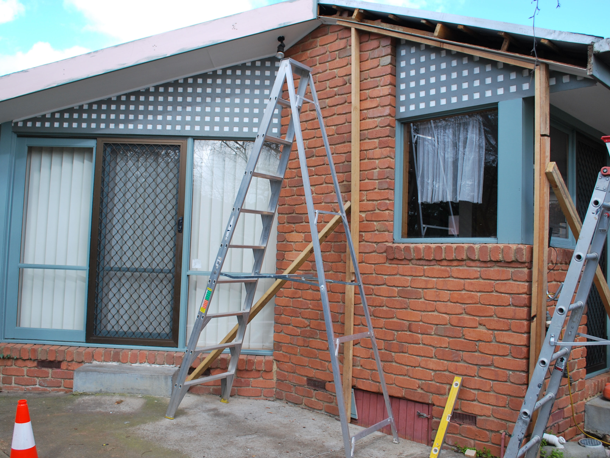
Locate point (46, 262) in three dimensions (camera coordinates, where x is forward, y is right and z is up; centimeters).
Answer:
(538, -276, -36)

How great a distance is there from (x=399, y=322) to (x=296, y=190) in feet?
5.27

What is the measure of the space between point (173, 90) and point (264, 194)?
1.45 metres

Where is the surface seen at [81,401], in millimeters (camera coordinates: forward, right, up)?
(4655, -2056, -1586)

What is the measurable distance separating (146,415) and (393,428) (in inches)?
81.5

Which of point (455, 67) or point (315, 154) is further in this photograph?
point (315, 154)

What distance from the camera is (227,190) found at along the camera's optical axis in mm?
5274

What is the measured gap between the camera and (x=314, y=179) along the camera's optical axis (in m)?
4.78

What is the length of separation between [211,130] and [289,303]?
1.91m

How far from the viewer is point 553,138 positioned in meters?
4.30

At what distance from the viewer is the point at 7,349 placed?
5110 millimetres

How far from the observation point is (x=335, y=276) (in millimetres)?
4584

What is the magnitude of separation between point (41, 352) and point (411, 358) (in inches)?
144

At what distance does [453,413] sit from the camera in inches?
150

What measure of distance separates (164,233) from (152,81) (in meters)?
1.57

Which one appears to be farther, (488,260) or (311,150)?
(311,150)

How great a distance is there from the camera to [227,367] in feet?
16.5

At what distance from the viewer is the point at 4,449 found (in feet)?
11.7

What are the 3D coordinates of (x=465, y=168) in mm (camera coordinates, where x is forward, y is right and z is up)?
(4020, 1252, 476)

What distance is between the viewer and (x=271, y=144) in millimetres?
5252

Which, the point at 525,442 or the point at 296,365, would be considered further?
the point at 296,365
